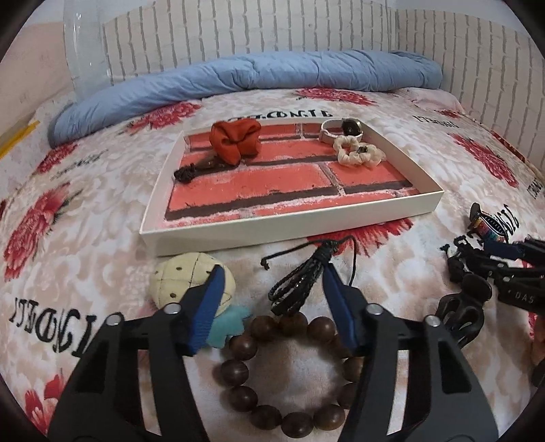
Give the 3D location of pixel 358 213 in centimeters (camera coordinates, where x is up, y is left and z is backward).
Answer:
(0.3, -7.8, -18.0)

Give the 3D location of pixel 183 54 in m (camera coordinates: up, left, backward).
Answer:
(0.878, 0.481, -0.807)

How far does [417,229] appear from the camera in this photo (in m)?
0.20

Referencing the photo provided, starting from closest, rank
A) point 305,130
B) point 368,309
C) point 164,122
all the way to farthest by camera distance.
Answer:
point 368,309 < point 305,130 < point 164,122

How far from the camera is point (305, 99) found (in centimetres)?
54.4

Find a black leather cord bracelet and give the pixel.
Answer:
(300, 279)

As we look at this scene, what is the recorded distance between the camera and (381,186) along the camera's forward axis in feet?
0.82

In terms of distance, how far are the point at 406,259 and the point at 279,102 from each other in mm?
524

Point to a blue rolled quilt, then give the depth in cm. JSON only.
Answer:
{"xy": [238, 82], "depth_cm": 65.4}

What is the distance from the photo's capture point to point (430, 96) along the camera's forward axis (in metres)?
0.65

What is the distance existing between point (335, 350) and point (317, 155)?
26.0 cm

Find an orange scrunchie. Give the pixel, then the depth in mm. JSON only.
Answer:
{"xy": [235, 138], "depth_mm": 259}

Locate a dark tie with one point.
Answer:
(194, 169)

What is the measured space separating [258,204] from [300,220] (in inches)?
2.61

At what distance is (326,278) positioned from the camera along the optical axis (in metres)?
0.11

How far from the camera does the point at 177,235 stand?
159 mm

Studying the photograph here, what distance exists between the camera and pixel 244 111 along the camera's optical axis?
487mm

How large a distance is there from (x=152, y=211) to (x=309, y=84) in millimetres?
766

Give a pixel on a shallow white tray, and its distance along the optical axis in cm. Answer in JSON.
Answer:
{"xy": [290, 224], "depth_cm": 17.4}

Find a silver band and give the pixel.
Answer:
[332,131]

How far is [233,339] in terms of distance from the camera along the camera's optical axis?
0.12 metres

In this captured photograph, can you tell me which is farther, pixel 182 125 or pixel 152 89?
pixel 152 89

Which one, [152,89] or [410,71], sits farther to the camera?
[410,71]
